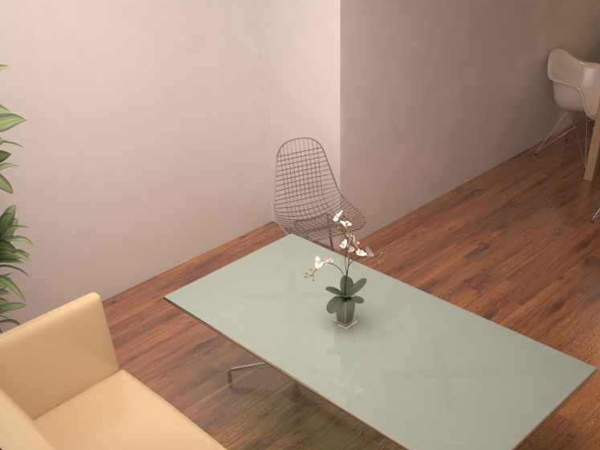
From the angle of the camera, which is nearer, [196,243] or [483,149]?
[196,243]

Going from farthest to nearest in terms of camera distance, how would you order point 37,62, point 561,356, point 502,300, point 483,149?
point 483,149
point 502,300
point 37,62
point 561,356

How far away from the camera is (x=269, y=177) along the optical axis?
544 cm

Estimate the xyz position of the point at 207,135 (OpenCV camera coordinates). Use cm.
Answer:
(-63, -60, 489)

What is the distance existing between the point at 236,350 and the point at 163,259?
3.64 feet

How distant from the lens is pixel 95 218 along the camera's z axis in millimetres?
4428

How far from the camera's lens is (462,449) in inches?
103

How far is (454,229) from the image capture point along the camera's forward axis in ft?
17.7

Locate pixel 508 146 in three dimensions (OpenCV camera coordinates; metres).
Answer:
(1.85, -0.68, 6.48)

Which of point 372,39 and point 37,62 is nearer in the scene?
point 37,62

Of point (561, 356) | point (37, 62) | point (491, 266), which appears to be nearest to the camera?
point (561, 356)

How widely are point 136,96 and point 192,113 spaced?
453mm

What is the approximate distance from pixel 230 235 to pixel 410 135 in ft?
4.97

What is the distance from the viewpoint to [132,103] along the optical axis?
439 cm

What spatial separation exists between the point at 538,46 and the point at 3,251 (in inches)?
189

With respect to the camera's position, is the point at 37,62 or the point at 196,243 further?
the point at 196,243

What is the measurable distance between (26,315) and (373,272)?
7.02 feet

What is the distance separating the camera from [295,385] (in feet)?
12.5

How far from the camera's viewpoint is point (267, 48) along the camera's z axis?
196 inches

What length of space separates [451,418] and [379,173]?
2.70 metres

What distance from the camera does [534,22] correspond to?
20.0 feet

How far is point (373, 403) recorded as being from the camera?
9.36 feet

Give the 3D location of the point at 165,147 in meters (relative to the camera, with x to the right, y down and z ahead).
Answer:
(-0.88, -0.50, 4.66)
